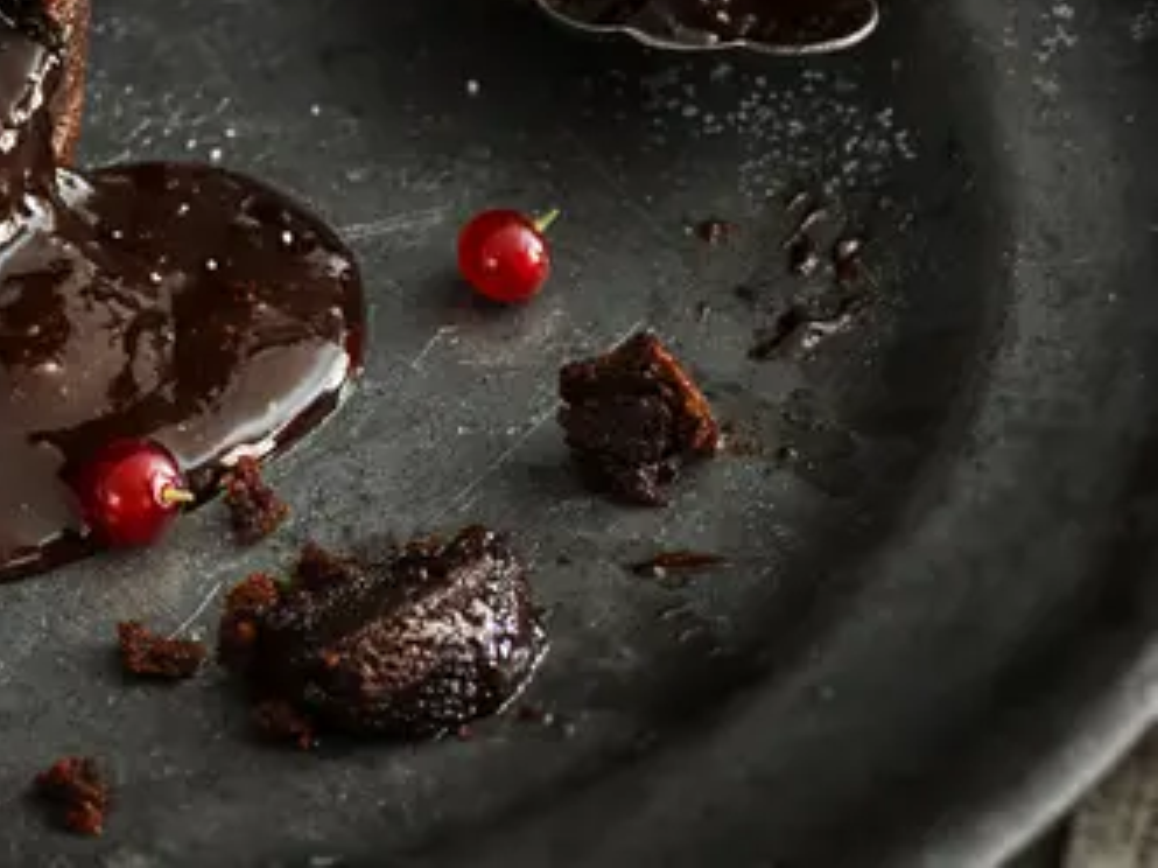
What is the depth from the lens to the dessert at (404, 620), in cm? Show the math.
Edge pixels: (224, 660), (541, 612)
Actual size parallel to the image plane ≈ 2.9 cm
Size in the image = √((541 − 224)² + (660 − 612)²) = 321 px
Focal length ≈ 7850 px
Distance = focal length × actual size ÷ size in the image = 7850 × 2.9 ÷ 321 = 70.9 cm
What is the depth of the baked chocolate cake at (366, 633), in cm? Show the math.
Edge pixels: (226, 661), (540, 615)
Actual size parallel to the image plane ≈ 2.9 cm
Size in the image = √((540 − 226)² + (661 − 615)²) = 317 px
Distance = focal length × actual size ÷ size in the image = 7850 × 2.9 ÷ 317 = 71.8 cm
